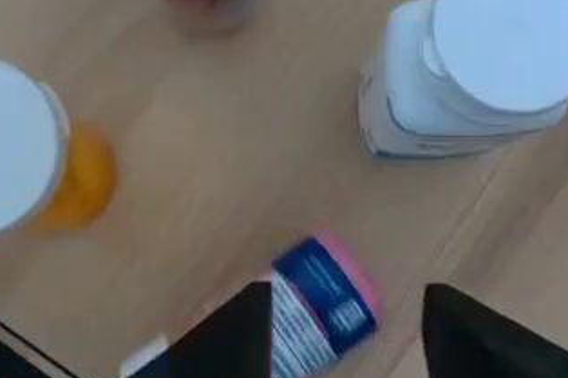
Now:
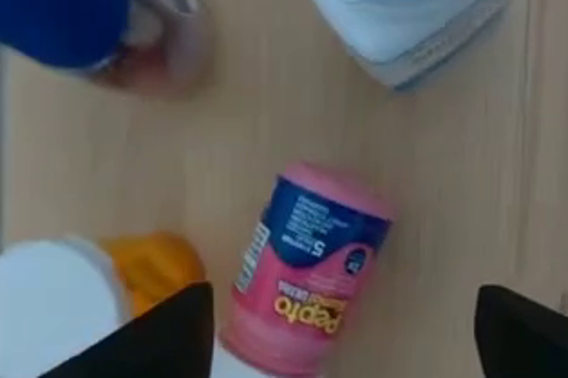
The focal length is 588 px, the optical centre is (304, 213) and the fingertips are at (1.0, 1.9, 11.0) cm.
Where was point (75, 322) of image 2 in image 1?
out of view
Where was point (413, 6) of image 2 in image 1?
[466, 108]
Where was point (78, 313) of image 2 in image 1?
[7, 164]
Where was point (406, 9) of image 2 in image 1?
[459, 107]
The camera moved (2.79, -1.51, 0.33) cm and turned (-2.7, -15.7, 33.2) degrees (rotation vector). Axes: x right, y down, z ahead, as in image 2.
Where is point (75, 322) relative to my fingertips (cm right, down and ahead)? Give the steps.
Same point in image 1: out of view, so can't triangulate
Estimated depth ≈ 15.2 cm
Right of the camera = (x - centre x) × depth / focal length = (75 - 304) × 15.2 / 588 = -5.9 cm
Down from the camera = (y - centre y) × depth / focal length = (322 - 213) × 15.2 / 588 = 2.8 cm
Offset = (right, down, depth) - fingertips = (-5.9, 2.8, 15.2) - (1.0, 1.9, 11.0) = (-6.9, 0.9, 4.2) cm
Is that point where the fingertips would close? no
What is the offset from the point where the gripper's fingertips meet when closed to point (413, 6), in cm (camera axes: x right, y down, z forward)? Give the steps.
Same point in image 1: (466, 108)
Lens distortion: small
With the camera's turn undone = (466, 108) rotated by (2.7, 15.7, -33.2) degrees = (544, -61)
Parallax in x = 544 - 413 = 131 px
Pixels from centre = 544 - 304 = 240 px
Depth = (focal length × move right - pixels from centre × move ahead) / parallax = (588 × 2.79 - 240 × 0.33) / 131 = (1640.52 - 79.2) / 131 = 1561.32 / 131 = 11.9 cm
Right of the camera = (x - centre x) × depth / focal length = (413 - 304) × 11.9 / 588 = 2.2 cm
Down from the camera = (y - centre y) × depth / focal length = (6 - 213) × 11.9 / 588 = -4.2 cm
Offset = (right, down, depth) - fingertips = (2.2, -4.2, 11.9) - (1.0, 1.9, 11.0) = (1.2, -6.1, 0.9) cm
Is that point where the fingertips would close? no
